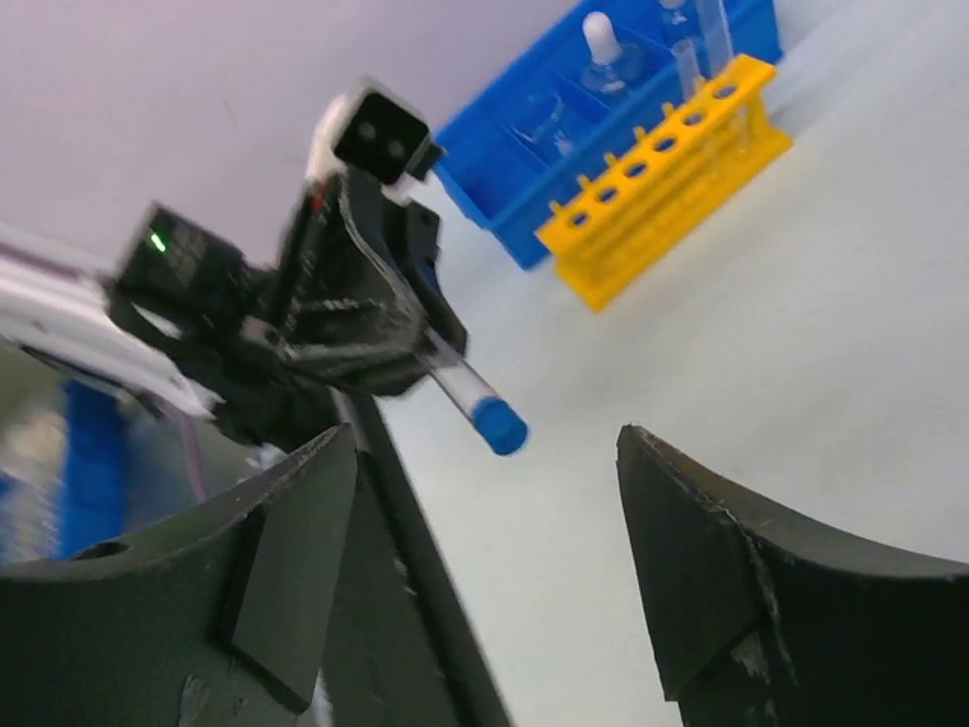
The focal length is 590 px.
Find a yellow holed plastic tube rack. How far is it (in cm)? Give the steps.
Pixel: (685, 167)
Edges: (557, 272), (761, 96)
Size in the image = √((761 − 557)² + (272 − 96)²) = 269 px
Real size ≈ 23.7 cm
Depth = focal length × real size / size in the image = 590 × 23.7 / 269 = 52.0 cm
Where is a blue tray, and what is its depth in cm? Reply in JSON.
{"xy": [503, 188], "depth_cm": 70.7}
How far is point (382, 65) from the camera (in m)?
0.74
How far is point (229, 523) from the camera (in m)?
0.08
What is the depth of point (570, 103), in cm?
66.4
